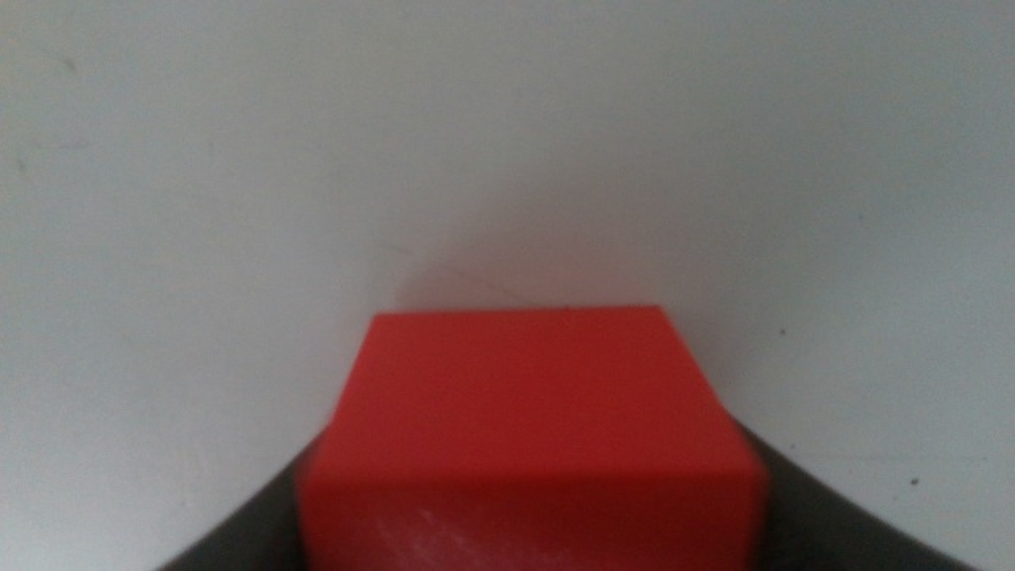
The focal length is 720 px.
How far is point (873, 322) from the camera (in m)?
0.127
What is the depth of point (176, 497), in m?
0.135
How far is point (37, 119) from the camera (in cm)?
11.4
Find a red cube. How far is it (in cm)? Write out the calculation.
Pixel: (530, 446)
Endpoints: (321, 439), (741, 439)
Apparent size = 741 − 321 = 420 px
Actual size ≈ 5.1 cm
Depth = focal length × actual size ÷ apparent size = 720 × 5.1 ÷ 420 = 8.7 cm
